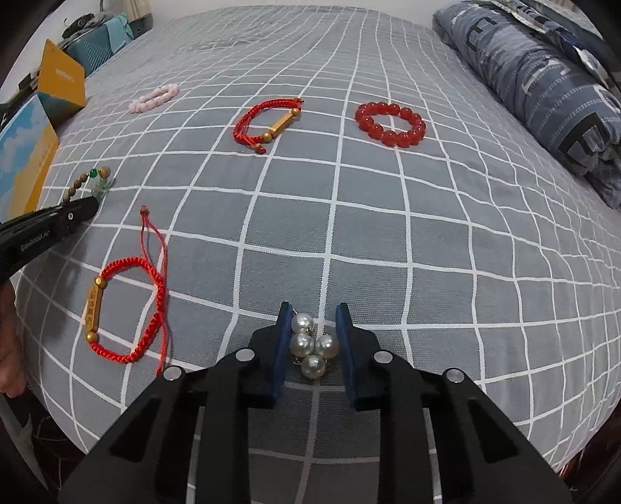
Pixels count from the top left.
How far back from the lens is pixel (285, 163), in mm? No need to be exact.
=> Roughly 162 millimetres.
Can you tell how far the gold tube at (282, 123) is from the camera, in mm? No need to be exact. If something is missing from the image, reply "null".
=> Roughly 173 millimetres.
